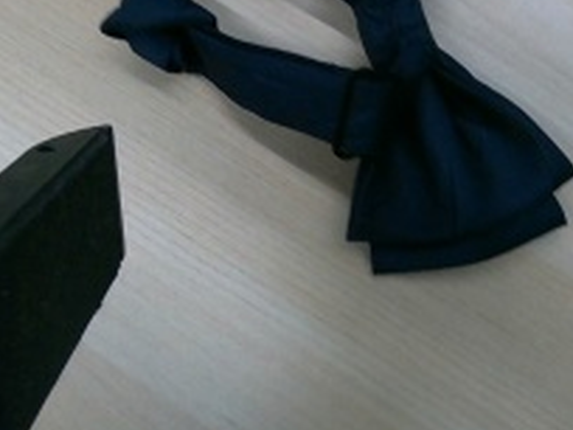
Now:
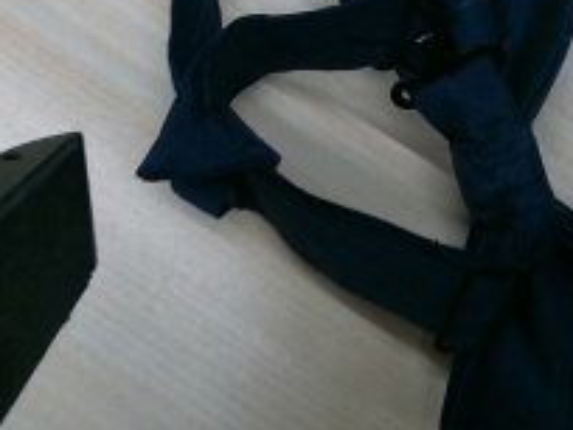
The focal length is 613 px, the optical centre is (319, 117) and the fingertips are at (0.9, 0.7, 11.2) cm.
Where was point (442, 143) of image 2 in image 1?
[349, 13]
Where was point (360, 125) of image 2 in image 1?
[287, 6]
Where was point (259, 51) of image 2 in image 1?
out of view
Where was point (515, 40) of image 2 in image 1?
out of view
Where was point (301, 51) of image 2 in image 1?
out of view
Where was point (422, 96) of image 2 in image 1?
out of view
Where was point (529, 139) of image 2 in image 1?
out of view
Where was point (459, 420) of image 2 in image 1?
[363, 223]
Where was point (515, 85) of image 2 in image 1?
out of view
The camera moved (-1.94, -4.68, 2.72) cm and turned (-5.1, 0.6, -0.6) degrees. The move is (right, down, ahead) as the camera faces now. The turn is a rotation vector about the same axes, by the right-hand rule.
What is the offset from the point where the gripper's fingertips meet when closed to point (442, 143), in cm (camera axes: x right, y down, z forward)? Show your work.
Match in image 1: (349, 13)
Lens distortion: small
Without the rotation = (349, 13) rotated by (5.1, -0.6, 0.6) degrees = (344, -44)
Parallax in y = -44 - 143 = -187 px
Pixels from centre = -44 - 117 = -161 px
Depth = (focal length · move down - pixels from centre · move ahead) / parallax = (613 · (-4.68) - (-161) · 2.72) / (-187) = (-2868.84 - (-437.92)) / (-187) = -2430.92 / (-187) = 13.0 cm
Right of the camera = (x - centre x) · depth / focal length = (442 - 319) · 13.0 / 613 = 2.6 cm
Down from the camera = (y - centre y) · depth / focal length = (143 - 117) · 13.0 / 613 = 0.6 cm
From the fingertips = (right, down, depth) - fingertips = (2.6, 0.6, 13.0) - (0.9, 0.7, 11.2) = (1.7, -0.1, 1.8) cm
Would closing now pinch that exact spot? no
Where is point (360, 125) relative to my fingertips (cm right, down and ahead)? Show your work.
Match in image 1: (287, 6)
Lens distortion: small
Without the rotation = (287, 6) rotated by (5.1, -0.6, 0.6) degrees = (281, -52)
Parallax in y = -52 - 125 = -177 px
Pixels from centre = -52 - 117 = -169 px
Depth = (focal length · move down - pixels from centre · move ahead) / parallax = (613 · (-4.68) - (-169) · 2.72) / (-177) = (-2868.84 - (-459.68)) / (-177) = -2409.16 / (-177) = 13.6 cm
Right of the camera = (x - centre x) · depth / focal length = (360 - 319) · 13.6 / 613 = 0.9 cm
Down from the camera = (y - centre y) · depth / focal length = (125 - 117) · 13.6 / 613 = 0.2 cm
From the fingertips = (right, down, depth) - fingertips = (0.9, 0.2, 13.6) - (0.9, 0.7, 11.2) = (0.0, -0.5, 2.4) cm
Would closing now pinch that exact spot? no
